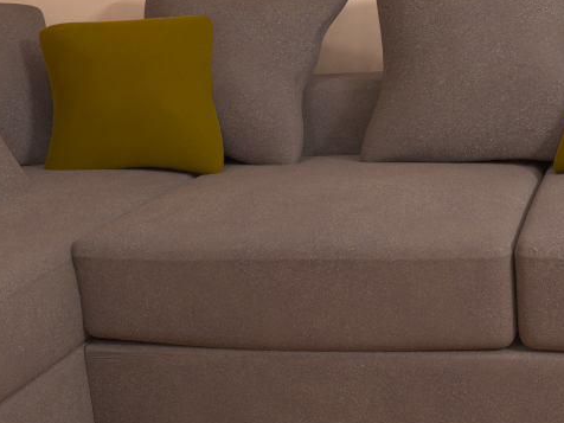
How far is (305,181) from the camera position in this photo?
264cm

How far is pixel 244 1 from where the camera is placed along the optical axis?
3.20 meters

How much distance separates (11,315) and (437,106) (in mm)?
1237

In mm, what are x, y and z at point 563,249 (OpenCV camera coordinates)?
(560, 76, 2051)

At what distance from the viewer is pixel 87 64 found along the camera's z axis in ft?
10.3

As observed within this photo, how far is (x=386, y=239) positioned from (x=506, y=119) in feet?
2.37

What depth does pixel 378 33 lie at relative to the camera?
3.53m

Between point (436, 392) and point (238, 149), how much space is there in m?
1.15

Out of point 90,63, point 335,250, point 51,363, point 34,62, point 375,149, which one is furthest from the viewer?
point 34,62

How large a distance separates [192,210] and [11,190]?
55 cm

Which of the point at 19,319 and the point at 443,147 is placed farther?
the point at 443,147

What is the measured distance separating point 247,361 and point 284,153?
33.7 inches

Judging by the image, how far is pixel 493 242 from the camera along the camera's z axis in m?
2.11

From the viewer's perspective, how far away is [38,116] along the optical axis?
3365mm

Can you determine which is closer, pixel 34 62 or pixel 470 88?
pixel 470 88

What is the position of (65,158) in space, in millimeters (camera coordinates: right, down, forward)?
(-624, -155, 3132)

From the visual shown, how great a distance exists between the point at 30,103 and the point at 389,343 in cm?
163

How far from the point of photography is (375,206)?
2.36 metres

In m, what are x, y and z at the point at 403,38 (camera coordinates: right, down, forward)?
(0.34, -0.48, 2.90)

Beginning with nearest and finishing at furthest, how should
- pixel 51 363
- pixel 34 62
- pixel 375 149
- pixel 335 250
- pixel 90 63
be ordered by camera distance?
1. pixel 335 250
2. pixel 51 363
3. pixel 375 149
4. pixel 90 63
5. pixel 34 62

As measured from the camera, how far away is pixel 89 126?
310 cm

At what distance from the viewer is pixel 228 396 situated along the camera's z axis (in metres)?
2.38
